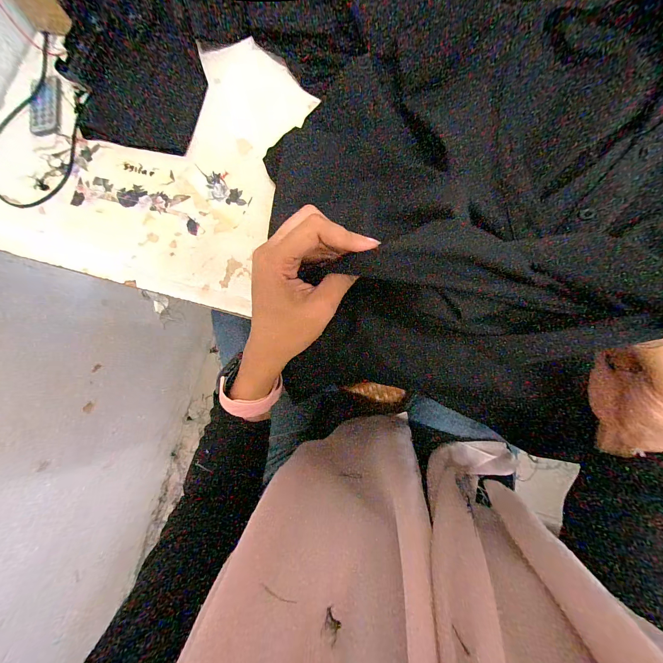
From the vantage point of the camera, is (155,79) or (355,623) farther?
(155,79)

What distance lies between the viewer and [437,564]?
18.2cm

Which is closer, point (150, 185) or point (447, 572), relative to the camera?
point (447, 572)

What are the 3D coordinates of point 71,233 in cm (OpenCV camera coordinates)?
(-32.0, -12.0, 36.8)

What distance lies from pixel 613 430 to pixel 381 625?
0.717 feet

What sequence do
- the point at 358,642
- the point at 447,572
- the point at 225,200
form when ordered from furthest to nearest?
the point at 225,200, the point at 447,572, the point at 358,642

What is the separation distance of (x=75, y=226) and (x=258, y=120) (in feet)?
0.858

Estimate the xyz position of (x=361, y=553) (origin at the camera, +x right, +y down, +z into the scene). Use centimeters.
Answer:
(1.8, 13.8, 18.6)

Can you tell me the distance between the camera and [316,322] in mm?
226

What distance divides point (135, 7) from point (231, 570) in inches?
24.63

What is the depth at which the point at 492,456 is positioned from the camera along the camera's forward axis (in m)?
0.418

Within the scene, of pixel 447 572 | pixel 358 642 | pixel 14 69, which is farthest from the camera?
pixel 14 69

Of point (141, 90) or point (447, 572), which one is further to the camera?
point (141, 90)

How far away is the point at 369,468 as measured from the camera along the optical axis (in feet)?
0.933

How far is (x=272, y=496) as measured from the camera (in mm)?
228

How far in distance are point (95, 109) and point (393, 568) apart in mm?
580

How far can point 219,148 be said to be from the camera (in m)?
0.371

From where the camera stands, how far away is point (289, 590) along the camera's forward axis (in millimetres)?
161

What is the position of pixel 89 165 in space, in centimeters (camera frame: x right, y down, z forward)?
(-30.8, -21.1, 38.0)

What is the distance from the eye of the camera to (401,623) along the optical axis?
152 millimetres

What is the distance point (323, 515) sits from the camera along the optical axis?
21.5 cm

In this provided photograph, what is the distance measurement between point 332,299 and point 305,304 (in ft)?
0.068

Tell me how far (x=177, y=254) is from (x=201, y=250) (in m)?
0.031
